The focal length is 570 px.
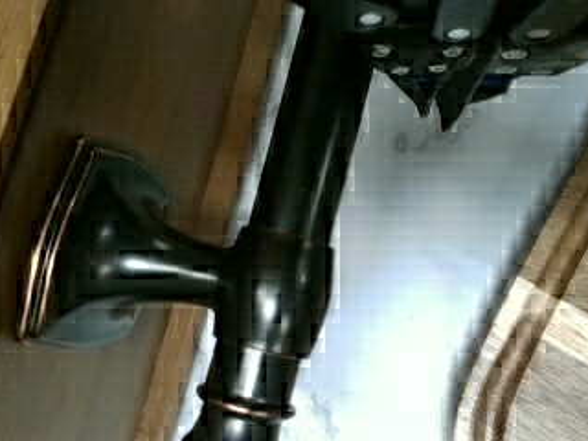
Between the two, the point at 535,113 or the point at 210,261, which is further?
the point at 535,113

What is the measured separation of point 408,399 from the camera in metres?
0.20

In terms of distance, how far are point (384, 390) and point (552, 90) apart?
0.13 meters

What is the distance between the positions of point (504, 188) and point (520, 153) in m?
0.01

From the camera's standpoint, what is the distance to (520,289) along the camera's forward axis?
0.652 feet

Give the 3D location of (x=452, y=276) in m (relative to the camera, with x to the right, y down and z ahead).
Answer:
(0.059, 0.021, 0.208)

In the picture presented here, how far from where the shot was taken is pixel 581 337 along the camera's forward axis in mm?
190

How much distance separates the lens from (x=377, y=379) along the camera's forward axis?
209 mm

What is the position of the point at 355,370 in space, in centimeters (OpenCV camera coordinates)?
(2.3, 5.6, 21.1)

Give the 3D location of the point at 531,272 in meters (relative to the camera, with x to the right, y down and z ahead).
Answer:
(0.085, 0.019, 0.198)

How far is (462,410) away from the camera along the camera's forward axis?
0.20m

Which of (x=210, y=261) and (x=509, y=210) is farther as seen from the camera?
(x=509, y=210)

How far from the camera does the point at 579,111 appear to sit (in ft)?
0.68

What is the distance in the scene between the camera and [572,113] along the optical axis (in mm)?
207

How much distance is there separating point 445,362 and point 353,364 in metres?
0.03

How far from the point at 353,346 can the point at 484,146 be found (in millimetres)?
91

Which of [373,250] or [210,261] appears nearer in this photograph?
[210,261]

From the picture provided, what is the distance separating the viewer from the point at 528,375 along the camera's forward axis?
193 millimetres

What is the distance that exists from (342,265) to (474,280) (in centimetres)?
5.0

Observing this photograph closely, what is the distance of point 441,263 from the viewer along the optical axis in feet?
0.69

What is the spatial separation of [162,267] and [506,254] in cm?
13.3
